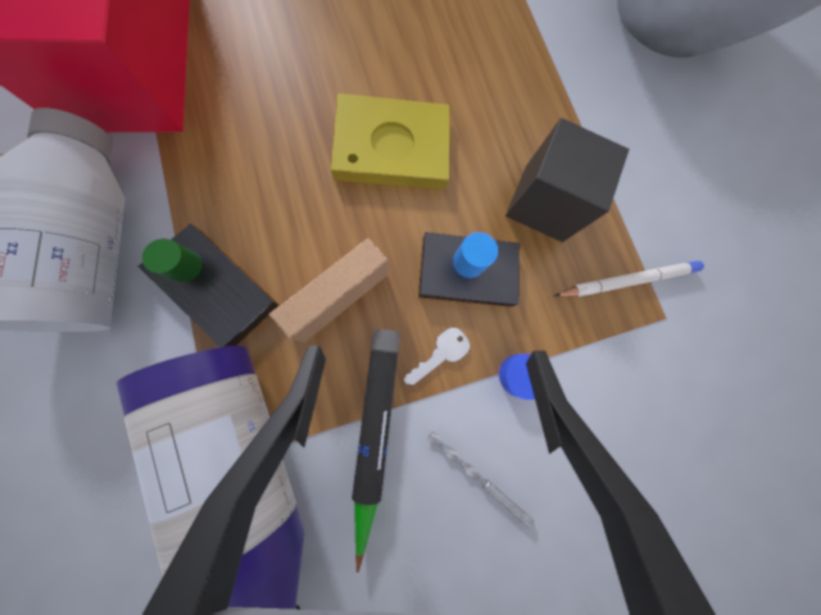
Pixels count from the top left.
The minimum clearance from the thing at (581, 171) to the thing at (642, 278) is 0.031 metres.
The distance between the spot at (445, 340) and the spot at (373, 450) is 0.073 metres.
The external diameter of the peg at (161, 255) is 0.019 metres.
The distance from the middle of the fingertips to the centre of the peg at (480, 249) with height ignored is 0.069 metres.
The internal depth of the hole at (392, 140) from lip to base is 0.004 metres.
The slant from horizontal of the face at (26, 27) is 0 degrees.
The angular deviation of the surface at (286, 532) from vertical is 19 degrees.
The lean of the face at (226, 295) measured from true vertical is 90 degrees.
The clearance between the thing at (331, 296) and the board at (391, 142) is 0.052 metres.
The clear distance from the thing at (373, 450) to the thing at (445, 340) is 0.006 metres.
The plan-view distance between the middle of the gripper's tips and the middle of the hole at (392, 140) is 0.142 metres.
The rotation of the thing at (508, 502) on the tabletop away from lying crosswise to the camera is 40 degrees.
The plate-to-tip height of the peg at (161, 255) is 0.018 metres.
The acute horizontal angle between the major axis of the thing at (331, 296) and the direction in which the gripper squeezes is 43 degrees.
